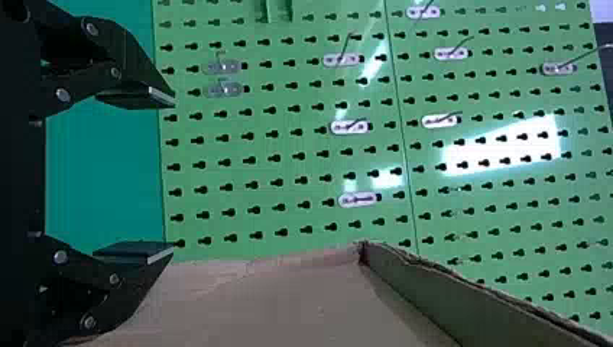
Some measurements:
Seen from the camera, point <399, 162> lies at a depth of 0.691m.
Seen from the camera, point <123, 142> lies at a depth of 0.640m.
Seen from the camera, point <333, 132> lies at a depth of 0.683m.
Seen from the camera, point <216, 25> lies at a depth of 0.700m.
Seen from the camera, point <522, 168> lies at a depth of 0.718m.
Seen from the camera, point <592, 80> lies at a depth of 0.756m.
